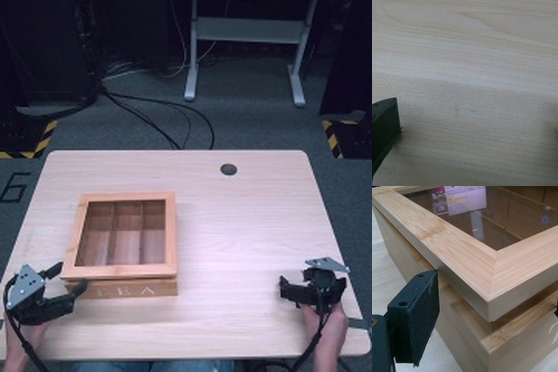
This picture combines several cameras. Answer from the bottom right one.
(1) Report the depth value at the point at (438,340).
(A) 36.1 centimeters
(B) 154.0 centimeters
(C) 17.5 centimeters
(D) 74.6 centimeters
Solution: (C)
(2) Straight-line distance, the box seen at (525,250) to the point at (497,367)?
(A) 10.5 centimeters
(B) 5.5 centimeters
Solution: (B)
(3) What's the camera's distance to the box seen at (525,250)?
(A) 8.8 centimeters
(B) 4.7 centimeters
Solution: (A)
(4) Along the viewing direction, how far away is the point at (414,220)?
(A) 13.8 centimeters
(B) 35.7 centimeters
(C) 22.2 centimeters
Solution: (A)
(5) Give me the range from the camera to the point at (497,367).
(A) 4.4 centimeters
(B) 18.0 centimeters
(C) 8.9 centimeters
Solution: (C)
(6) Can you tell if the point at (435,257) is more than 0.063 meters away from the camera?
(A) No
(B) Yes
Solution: (B)
